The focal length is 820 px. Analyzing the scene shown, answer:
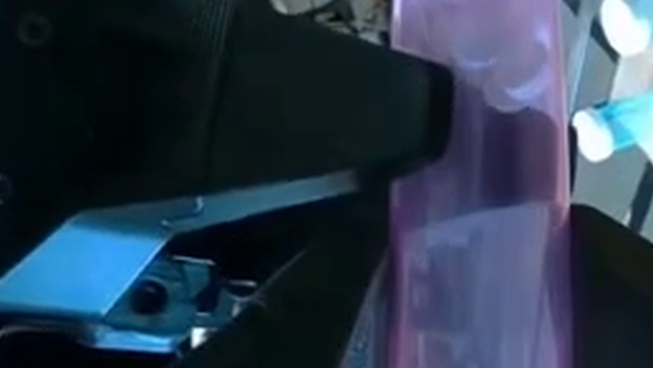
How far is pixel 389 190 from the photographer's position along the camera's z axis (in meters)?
0.110

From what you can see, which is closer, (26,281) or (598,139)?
(26,281)

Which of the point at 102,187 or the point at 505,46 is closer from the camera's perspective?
the point at 505,46

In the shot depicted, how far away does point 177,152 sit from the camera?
12.3 cm

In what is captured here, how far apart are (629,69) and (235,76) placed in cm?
37.8

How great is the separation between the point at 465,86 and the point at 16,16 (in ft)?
0.233

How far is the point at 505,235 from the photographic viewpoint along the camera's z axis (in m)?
0.096

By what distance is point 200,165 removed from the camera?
120 millimetres

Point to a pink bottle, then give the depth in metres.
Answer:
(480, 210), 0.098 metres

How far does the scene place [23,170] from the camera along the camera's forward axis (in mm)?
129

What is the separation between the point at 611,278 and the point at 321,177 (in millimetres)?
44

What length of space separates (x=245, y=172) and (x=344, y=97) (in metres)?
0.018

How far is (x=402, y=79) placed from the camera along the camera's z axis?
10.8 cm

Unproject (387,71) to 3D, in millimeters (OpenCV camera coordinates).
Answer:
(8, -15, 110)

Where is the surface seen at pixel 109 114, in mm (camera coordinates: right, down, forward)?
(-33, -11, 129)

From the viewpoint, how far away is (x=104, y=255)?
0.436 feet

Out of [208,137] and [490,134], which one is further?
[208,137]

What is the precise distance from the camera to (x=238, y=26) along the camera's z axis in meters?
0.125
